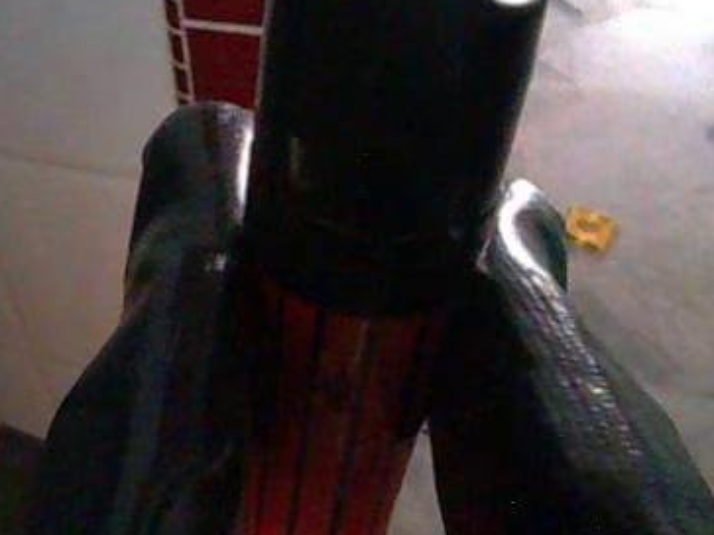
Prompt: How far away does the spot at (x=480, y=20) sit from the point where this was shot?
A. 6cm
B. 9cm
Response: A

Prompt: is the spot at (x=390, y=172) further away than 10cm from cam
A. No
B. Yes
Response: A

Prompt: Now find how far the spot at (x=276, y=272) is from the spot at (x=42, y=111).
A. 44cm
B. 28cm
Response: A

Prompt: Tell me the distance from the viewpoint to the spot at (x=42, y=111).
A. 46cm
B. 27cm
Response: A

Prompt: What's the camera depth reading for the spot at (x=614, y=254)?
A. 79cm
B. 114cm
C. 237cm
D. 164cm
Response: B

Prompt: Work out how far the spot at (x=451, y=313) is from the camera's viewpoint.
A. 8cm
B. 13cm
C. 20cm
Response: A

